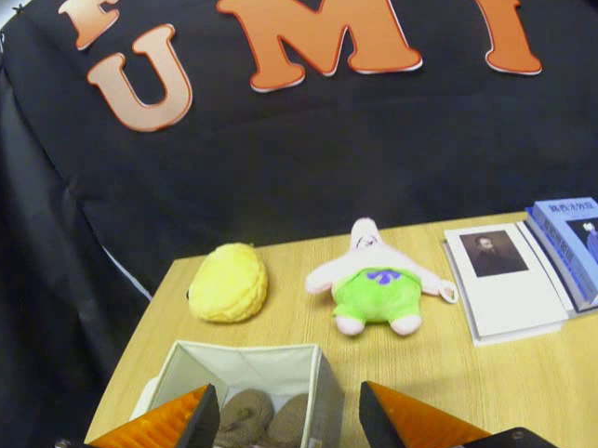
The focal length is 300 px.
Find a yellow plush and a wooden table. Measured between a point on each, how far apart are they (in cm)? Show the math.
Yellow plush: pixel (229, 283), depth ≈ 51.6 cm
Wooden table: pixel (520, 382), depth ≈ 30.8 cm
Offset across the image ≈ 45.9 cm
Depth offset = 51.6 - 30.8 = 20.8 cm
Distance = sqrt(offset across the image^2 + depth offset^2) = sqrt(45.9^2 + 20.8^2) = 50.4 cm
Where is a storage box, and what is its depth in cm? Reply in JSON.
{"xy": [315, 438], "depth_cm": 23.5}
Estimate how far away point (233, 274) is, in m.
0.53
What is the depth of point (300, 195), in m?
0.72
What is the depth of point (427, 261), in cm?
55.7
